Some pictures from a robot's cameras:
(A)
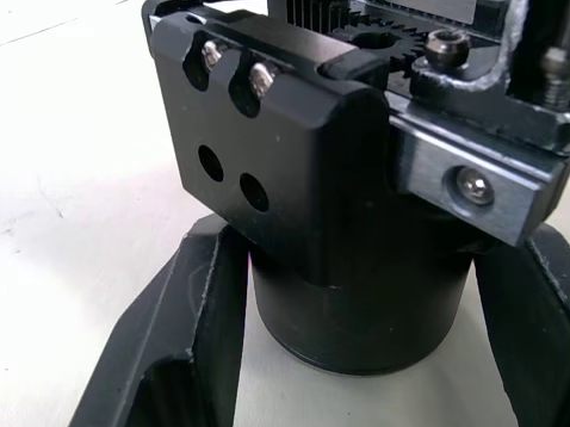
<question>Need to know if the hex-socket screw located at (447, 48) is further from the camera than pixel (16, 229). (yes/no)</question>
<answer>No.</answer>
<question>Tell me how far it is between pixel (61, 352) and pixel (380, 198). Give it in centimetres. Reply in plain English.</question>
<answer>The 3D distance between pixel (61, 352) and pixel (380, 198) comes to 8.1 cm.</answer>
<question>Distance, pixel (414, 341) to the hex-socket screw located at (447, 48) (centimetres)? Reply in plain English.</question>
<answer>Straight-line distance, pixel (414, 341) to the hex-socket screw located at (447, 48): 5.5 cm.</answer>
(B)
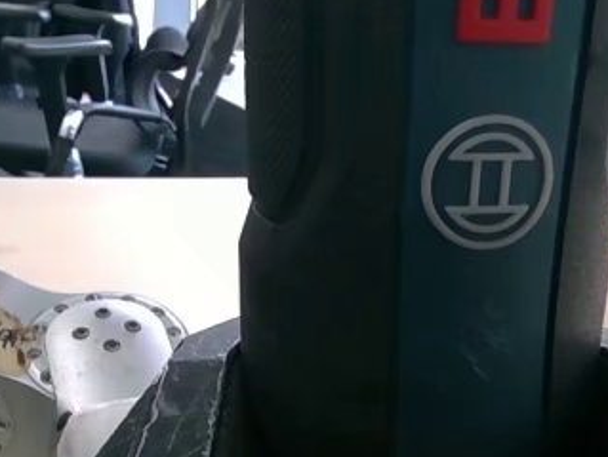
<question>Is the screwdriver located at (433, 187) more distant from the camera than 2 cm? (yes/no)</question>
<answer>Yes.</answer>
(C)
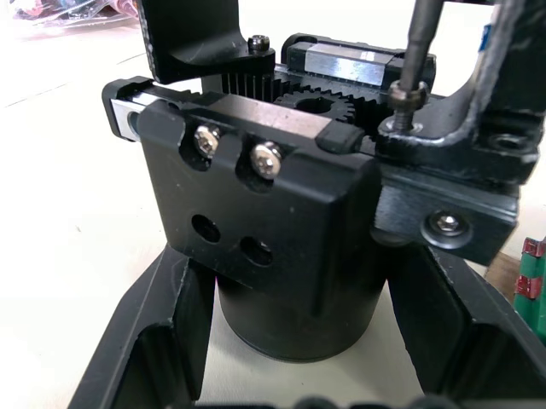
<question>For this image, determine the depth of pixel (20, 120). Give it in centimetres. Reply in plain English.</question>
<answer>Pixel (20, 120) lies at roughly 19.9 cm from the camera.</answer>
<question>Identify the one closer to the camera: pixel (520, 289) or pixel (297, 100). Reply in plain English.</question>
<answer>Between pixel (520, 289) and pixel (297, 100), the one more in the foreground is pixel (297, 100).</answer>
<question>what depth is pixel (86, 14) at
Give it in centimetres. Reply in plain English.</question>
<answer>The distance between the lens and pixel (86, 14) is 32.9 cm.</answer>
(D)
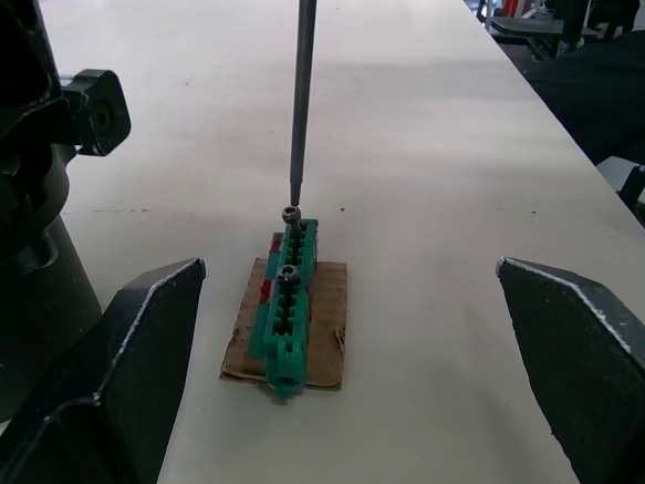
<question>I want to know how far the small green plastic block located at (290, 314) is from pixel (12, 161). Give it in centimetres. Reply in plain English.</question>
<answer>Straight-line distance, the small green plastic block located at (290, 314) to pixel (12, 161): 6.0 cm.</answer>
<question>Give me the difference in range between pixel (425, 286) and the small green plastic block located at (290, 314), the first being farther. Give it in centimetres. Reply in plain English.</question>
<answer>The depth of pixel (425, 286) exceeds that of the small green plastic block located at (290, 314) by 2.8 cm.</answer>
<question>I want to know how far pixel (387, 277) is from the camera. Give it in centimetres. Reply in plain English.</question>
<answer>From where the picture was taken, pixel (387, 277) is about 13.1 cm away.</answer>
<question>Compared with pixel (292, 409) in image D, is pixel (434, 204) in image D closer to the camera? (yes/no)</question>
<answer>No.</answer>
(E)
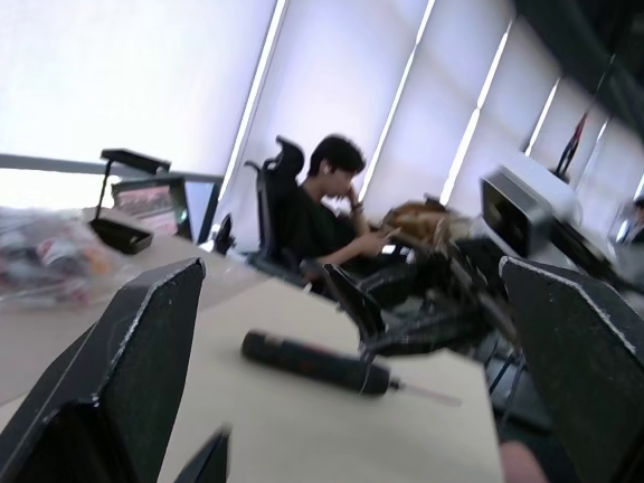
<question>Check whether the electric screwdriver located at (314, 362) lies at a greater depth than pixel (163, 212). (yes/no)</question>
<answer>No.</answer>
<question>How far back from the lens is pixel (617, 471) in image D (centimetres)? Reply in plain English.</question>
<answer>Pixel (617, 471) in image D is at a depth of 6.3 cm.</answer>
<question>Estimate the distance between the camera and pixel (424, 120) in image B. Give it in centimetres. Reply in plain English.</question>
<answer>The camera depth at pixel (424, 120) in image B is 6.0 cm.</answer>
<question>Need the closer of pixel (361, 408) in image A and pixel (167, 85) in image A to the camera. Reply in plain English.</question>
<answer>Between pixel (167, 85) in image A and pixel (361, 408) in image A, the nearer to the camera turns out to be pixel (167, 85) in image A.</answer>
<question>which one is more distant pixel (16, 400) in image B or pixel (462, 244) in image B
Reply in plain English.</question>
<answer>Of pixel (16, 400) in image B and pixel (462, 244) in image B, the one with the larger depth is pixel (16, 400) in image B.</answer>
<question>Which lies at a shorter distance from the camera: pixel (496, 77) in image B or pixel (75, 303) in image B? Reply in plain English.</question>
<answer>Looking at pixel (496, 77) in image B and pixel (75, 303) in image B, what sits nearer the lens is pixel (496, 77) in image B.</answer>
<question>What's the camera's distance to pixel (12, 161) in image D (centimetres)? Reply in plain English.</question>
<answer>Looking through the camera, pixel (12, 161) in image D is about 6.6 cm away.</answer>
